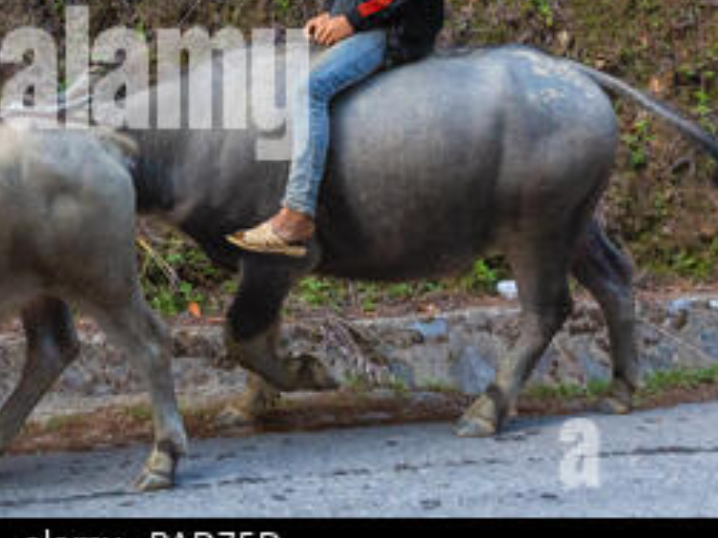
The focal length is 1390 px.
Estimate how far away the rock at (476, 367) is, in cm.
709.8
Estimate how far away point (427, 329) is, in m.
7.168
